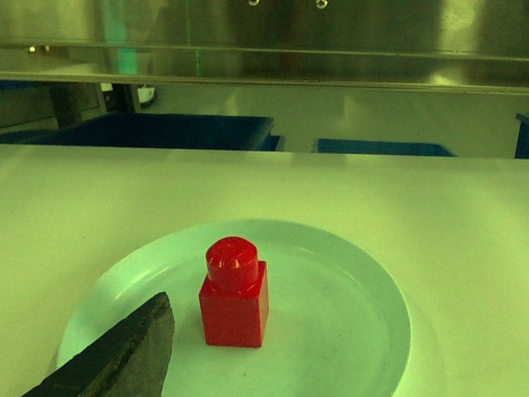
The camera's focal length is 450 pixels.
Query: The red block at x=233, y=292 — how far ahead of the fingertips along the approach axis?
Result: 10.7 cm
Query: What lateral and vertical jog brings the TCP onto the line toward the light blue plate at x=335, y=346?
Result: Left by 0.1 cm / down by 12.5 cm
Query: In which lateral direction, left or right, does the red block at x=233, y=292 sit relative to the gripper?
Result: Left
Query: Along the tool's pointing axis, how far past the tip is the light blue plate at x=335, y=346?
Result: 10.6 cm
